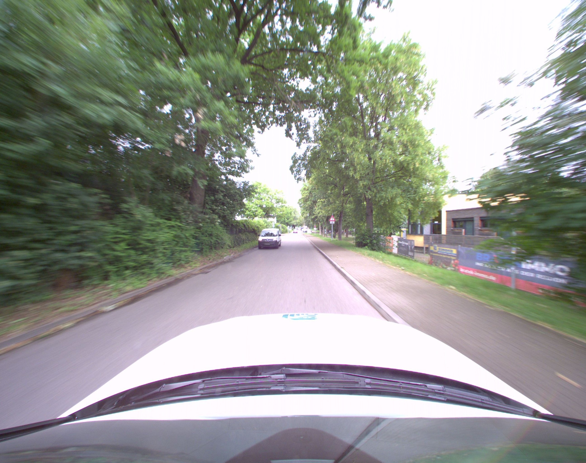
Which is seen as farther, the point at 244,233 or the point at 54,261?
the point at 244,233

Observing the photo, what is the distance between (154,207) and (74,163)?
3.95 metres

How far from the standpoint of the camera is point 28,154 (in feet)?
10.2

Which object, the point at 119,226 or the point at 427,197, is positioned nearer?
the point at 119,226

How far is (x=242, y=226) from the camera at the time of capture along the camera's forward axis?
767 inches

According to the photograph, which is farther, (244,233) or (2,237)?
(244,233)

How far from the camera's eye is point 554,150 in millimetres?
3146

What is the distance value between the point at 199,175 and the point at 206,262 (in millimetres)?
4163

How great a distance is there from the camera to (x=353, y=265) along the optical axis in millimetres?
8648

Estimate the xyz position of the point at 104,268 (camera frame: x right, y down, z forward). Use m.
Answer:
(-4.90, 0.95, 5.57)

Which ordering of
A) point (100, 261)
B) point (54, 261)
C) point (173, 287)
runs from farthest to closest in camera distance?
point (173, 287) > point (100, 261) > point (54, 261)

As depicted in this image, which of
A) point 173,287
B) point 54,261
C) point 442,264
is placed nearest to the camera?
point 54,261

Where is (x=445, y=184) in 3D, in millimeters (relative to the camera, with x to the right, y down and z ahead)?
(9607, -2946, 14203)

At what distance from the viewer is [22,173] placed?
3420 millimetres

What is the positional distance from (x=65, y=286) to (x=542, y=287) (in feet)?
35.1

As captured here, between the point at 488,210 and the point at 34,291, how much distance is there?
900cm

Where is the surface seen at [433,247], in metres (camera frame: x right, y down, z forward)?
(11.16, 1.43, 17.93)

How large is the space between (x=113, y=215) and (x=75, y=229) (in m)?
1.50

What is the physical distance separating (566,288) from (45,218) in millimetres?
10700

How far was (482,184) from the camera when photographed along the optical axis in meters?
4.28

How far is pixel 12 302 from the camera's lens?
12.0 feet

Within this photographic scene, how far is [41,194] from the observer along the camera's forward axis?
3.81 metres

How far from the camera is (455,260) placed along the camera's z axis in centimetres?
1538
